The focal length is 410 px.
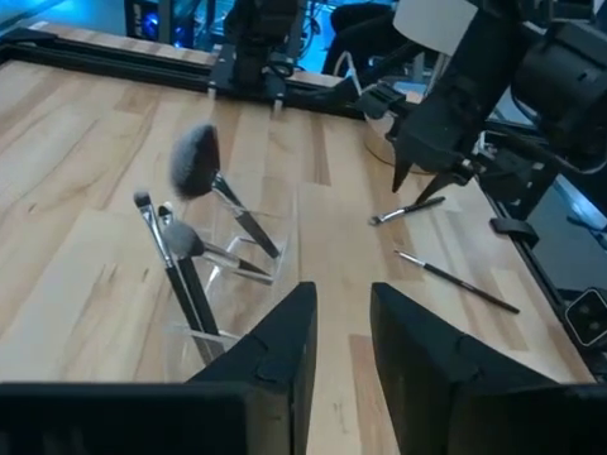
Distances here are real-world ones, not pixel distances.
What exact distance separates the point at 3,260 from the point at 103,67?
424 millimetres

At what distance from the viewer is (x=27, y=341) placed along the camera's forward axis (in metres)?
0.306

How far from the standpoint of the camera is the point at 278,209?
48.6 cm

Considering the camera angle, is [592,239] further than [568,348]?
Yes

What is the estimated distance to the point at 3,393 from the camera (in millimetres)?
35

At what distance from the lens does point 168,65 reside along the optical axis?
0.705m

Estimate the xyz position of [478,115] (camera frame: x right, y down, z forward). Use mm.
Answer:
(152, -97, 354)

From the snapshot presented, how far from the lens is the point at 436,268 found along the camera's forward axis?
450 millimetres

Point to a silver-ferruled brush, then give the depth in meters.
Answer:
[409, 207], 0.529 meters

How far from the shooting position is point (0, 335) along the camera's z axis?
1.002ft

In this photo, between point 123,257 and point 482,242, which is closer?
point 123,257

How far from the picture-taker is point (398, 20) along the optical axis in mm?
537

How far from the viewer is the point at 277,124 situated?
2.129 ft

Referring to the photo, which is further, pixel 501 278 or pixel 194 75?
pixel 194 75

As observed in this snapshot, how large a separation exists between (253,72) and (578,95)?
48.9 centimetres

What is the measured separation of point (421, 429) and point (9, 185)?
492 mm

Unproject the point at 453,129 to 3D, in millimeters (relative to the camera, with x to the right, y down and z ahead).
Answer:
(134, -87, 363)

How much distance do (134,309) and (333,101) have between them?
49.7 cm
